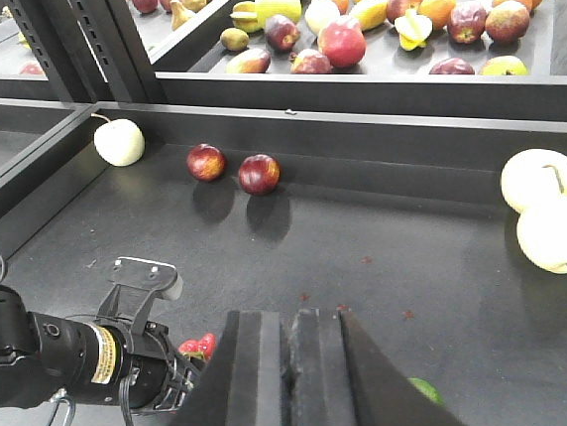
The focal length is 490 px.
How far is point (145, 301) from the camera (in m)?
0.442
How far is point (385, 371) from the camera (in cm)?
8.7
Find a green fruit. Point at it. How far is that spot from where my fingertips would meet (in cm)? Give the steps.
Where the fingertips would meet: pixel (287, 336), depth ≈ 12.0 cm
Green fruit: pixel (233, 38), depth ≈ 117.5 cm
Forward = object depth − fingertip depth = 117.5 − 12.0 = 105.5 cm
Right of the fingertips ≈ -12.8 cm
Down from the fingertips ≈ -45.2 cm
Distance = √(forward² + right² + down²) = √(105.5² + (-12.8)² + (-45.2)²) = 115.5 cm
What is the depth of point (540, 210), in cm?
53.1
